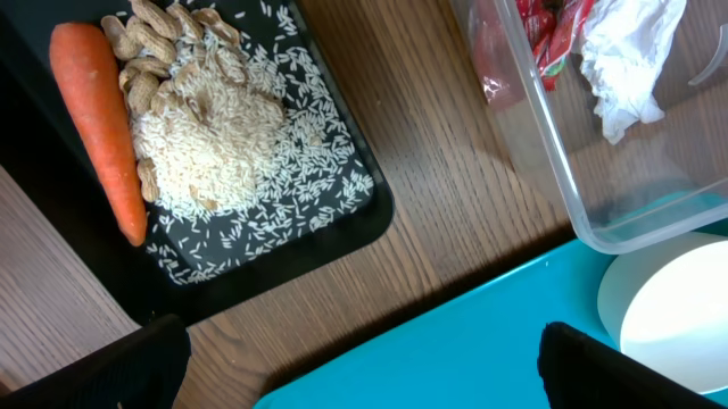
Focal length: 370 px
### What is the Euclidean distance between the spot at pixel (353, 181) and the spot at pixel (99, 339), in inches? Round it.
Roughly 9 in in a straight line.

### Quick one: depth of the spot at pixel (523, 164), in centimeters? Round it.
Around 25 cm.

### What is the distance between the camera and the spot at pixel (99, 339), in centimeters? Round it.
Maybe 29 cm.

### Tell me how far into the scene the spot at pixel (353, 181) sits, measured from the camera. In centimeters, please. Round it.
Looks like 25 cm.

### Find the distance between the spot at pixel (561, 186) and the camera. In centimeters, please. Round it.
It's 16 cm away.

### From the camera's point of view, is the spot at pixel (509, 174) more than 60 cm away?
no

